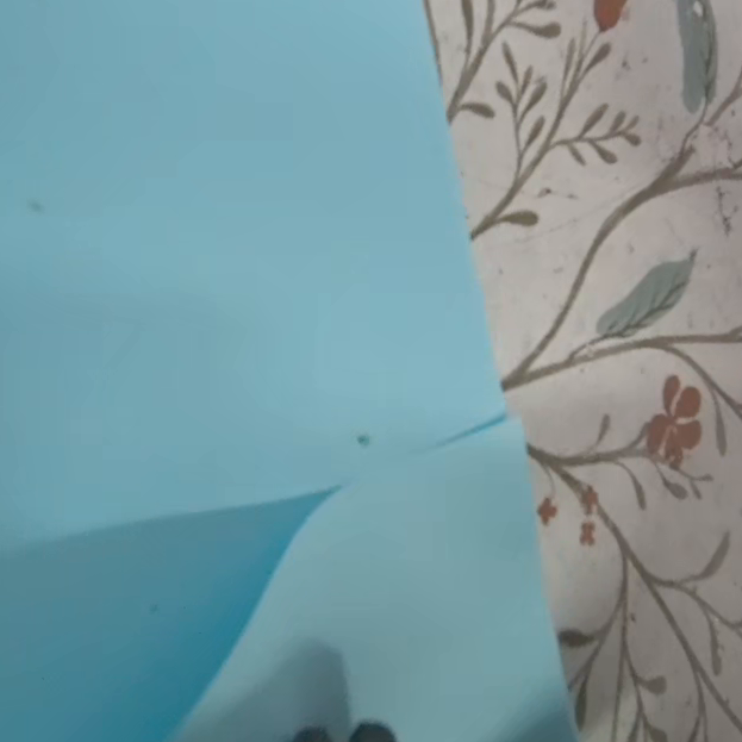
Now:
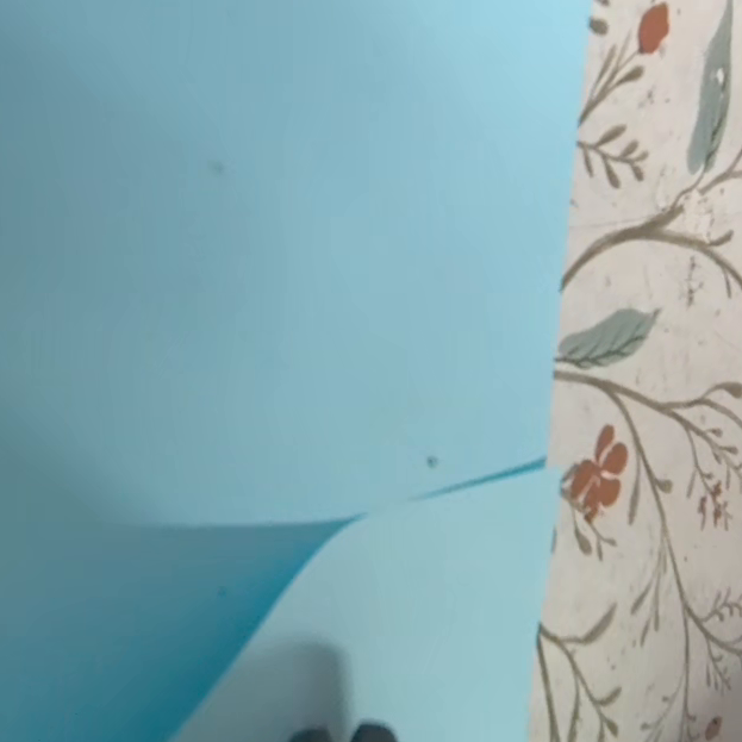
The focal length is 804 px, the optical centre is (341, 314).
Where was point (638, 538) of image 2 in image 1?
[736, 464]
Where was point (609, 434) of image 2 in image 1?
[674, 383]
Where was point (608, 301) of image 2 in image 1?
[636, 267]
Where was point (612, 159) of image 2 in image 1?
[601, 139]
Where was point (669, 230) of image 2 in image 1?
[684, 174]
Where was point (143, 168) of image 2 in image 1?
[169, 347]
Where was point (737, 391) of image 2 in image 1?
out of view
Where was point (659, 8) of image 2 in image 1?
out of view
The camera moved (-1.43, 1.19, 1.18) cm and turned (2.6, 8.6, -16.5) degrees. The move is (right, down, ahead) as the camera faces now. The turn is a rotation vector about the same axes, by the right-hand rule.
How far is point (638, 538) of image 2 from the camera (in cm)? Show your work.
Match in image 1: (736, 464)
Lens distortion: small, but non-square pixels can throw off triangulation
Estimated depth: about 14.5 cm
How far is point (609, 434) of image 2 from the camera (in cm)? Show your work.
Match in image 1: (674, 383)
Lens distortion: small, but non-square pixels can throw off triangulation
Estimated depth: about 13.2 cm
